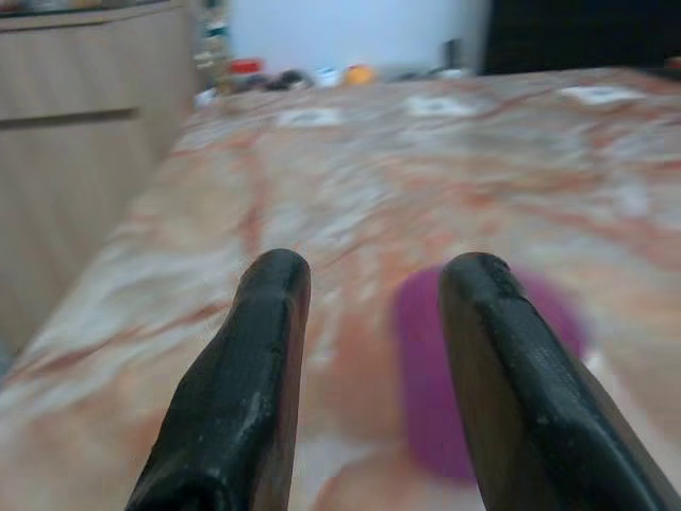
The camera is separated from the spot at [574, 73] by 900 mm.
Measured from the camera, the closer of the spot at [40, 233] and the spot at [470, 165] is the spot at [470, 165].
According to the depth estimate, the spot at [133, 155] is 893 mm from the camera.
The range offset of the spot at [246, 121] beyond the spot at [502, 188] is 267 mm.
